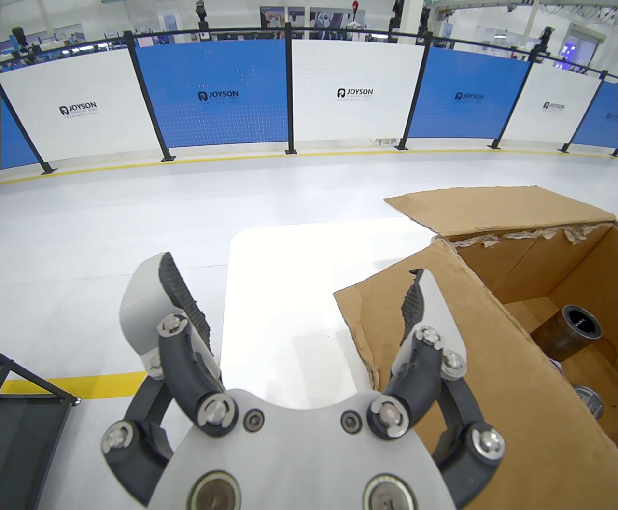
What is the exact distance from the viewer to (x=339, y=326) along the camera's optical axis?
13.26 inches

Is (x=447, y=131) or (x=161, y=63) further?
(x=447, y=131)

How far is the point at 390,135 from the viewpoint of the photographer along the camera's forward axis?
2.851 m

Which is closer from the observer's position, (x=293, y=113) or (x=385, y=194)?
(x=385, y=194)

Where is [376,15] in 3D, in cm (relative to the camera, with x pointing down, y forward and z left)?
(-598.8, 521.3, -187.8)

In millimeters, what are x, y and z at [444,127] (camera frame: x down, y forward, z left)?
(-1721, 2875, -1869)

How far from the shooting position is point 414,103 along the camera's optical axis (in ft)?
8.669

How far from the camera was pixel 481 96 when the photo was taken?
267.1 cm

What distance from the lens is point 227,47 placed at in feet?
6.734

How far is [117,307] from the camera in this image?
1.197 m

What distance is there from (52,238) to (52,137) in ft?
5.022

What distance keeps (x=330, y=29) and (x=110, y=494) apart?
353.8 cm

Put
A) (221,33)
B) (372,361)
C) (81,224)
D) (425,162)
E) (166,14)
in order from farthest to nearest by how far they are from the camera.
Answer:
1. (166,14)
2. (425,162)
3. (221,33)
4. (81,224)
5. (372,361)

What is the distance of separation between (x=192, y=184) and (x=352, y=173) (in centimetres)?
157.5

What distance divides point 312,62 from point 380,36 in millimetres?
892

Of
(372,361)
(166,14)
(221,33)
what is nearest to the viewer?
(372,361)

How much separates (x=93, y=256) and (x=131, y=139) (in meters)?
1.653

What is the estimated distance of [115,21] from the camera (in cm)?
417.2

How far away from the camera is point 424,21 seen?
3741 millimetres

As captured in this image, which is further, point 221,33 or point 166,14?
point 166,14

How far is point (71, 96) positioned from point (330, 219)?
9.194 feet

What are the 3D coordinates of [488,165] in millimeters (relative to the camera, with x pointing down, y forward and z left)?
(-1139, 2641, -2250)

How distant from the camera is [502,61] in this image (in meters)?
2.422
